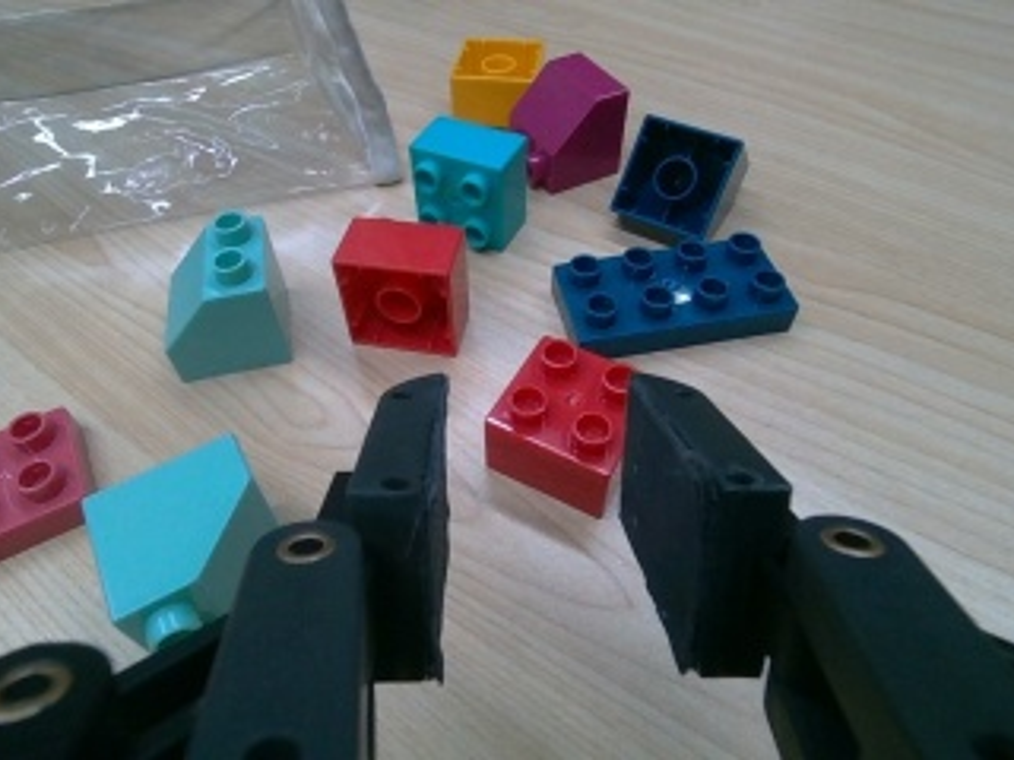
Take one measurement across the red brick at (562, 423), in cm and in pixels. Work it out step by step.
Physical size ≈ 3.5 cm
Opposite edges: (536, 486), (591, 354)
Size in the image = sqrt((591 - 536)^2 + (486 - 354)^2) = 143 px
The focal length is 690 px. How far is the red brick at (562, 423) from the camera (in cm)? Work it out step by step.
Distance = focal length * physical size / size in the image = 690 * 3.5 / 143 = 16.9 cm
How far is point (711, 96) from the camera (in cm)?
28.0
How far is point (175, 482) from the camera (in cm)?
13.7
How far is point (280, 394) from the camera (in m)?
0.190
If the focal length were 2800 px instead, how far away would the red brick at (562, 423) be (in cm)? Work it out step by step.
Distance = focal length * physical size / size in the image = 2800 * 3.5 / 143 = 68.5 cm
